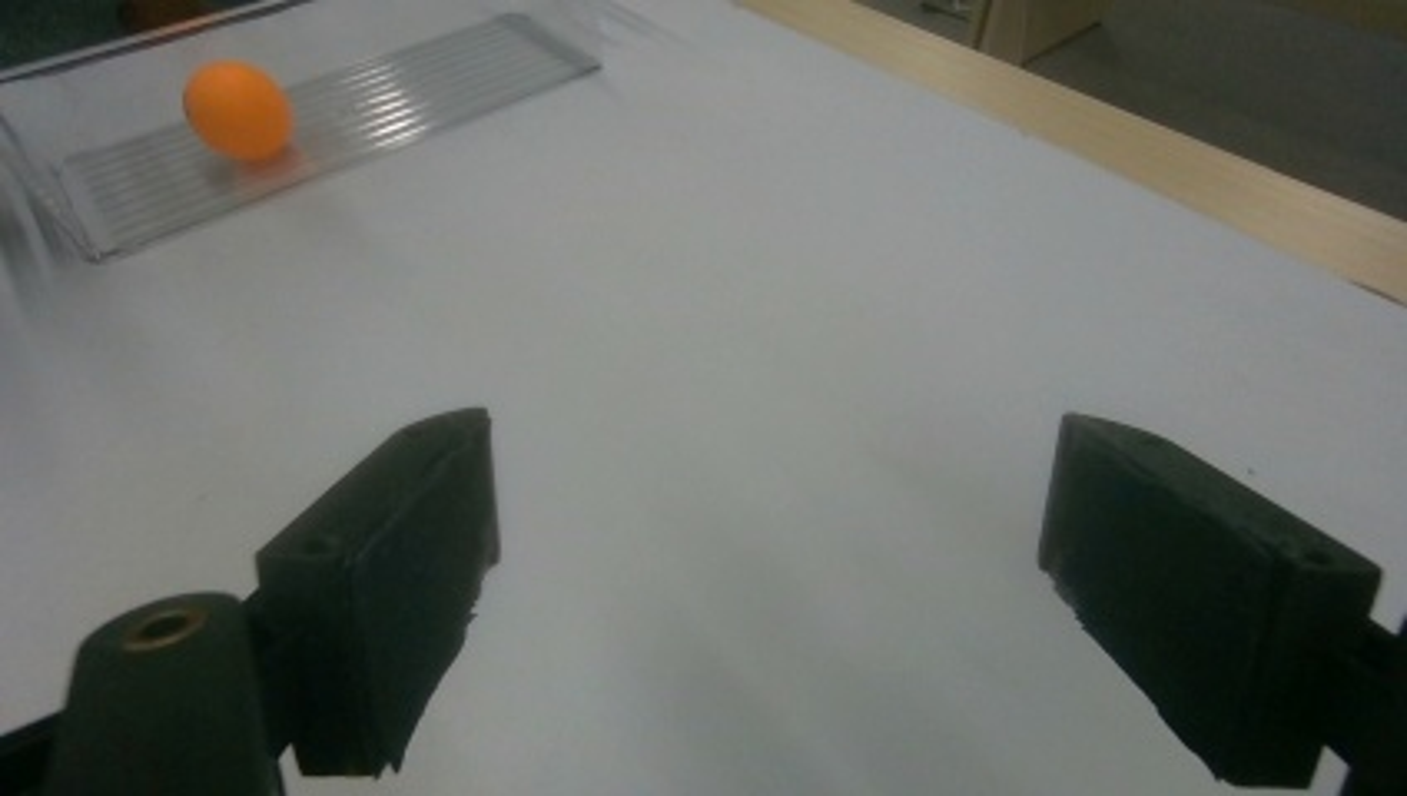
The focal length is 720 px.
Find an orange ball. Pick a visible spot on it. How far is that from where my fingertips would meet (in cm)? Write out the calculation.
Where the fingertips would meet: pixel (759, 439), depth ≈ 11.2 cm
Orange ball: pixel (237, 101), depth ≈ 30.4 cm
Forward = object depth − fingertip depth = 30.4 − 11.2 = 19.2 cm
Right of the fingertips ≈ -20.7 cm
Down from the fingertips ≈ -13.3 cm
Distance = √(forward² + right² + down²) = √(19.2² + (-20.7)² + (-13.3)²) = 31.2 cm
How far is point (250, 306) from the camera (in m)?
0.272
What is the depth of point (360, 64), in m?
0.388
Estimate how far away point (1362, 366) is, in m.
0.245
